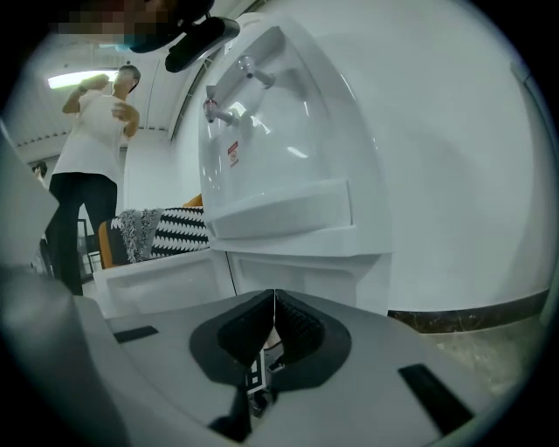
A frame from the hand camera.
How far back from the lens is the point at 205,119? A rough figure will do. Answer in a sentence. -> From the look of it, the point at 205,119 is 238 millimetres from the camera.
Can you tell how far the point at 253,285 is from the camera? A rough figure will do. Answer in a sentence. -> From the viewpoint of this photo, the point at 253,285 is 252 millimetres away.
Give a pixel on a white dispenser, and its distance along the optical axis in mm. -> 280,157, 152 millimetres
